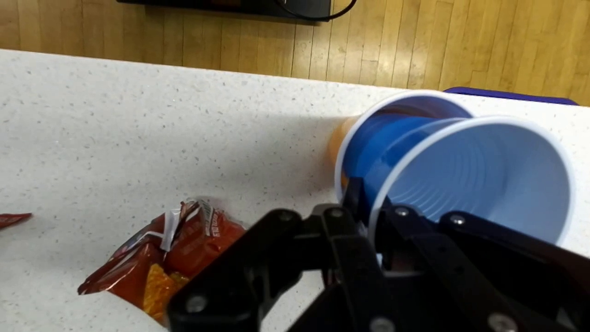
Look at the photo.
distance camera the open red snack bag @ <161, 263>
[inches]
9.1 in
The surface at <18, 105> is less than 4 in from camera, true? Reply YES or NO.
NO
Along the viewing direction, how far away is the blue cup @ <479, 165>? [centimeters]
19.1 cm
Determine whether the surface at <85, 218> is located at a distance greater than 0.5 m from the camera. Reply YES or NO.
NO
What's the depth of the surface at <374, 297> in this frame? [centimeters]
7.7 cm
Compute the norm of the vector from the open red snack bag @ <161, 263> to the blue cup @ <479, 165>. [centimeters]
21.1 cm
